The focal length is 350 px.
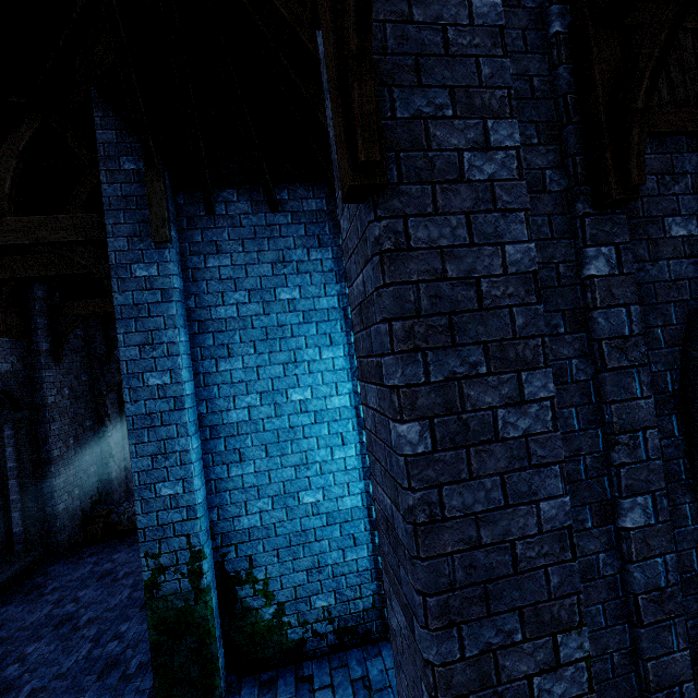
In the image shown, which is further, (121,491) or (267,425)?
(121,491)

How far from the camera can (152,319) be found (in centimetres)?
475

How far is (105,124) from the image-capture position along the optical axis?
477 cm

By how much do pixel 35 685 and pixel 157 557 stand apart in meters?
3.32

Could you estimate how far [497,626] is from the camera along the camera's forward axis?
6.53 feet

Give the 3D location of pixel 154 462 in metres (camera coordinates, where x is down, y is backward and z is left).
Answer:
(1.53, -4.68, 2.61)

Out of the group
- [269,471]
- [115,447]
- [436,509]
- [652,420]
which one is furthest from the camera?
[115,447]

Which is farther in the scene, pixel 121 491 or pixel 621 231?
pixel 121 491

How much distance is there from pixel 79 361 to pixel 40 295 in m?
2.74

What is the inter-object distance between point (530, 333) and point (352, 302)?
1.31m

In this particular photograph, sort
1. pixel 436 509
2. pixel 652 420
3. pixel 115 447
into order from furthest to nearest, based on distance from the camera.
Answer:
pixel 115 447
pixel 652 420
pixel 436 509

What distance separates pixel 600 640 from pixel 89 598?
9.28m

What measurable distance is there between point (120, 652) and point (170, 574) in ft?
8.85

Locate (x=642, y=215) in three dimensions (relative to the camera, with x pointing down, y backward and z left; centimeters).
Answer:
(-110, -288, -243)

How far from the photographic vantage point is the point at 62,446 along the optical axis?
32.8 feet

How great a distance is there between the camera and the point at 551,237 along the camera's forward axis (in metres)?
2.73

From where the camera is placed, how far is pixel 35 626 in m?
6.68

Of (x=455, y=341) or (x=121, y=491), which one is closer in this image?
(x=455, y=341)

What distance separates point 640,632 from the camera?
263 centimetres

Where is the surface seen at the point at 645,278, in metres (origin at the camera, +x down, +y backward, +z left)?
(-0.58, -2.86, -2.42)

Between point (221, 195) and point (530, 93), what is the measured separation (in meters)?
4.20

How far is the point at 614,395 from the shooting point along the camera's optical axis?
8.79 feet

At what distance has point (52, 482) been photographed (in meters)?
9.49
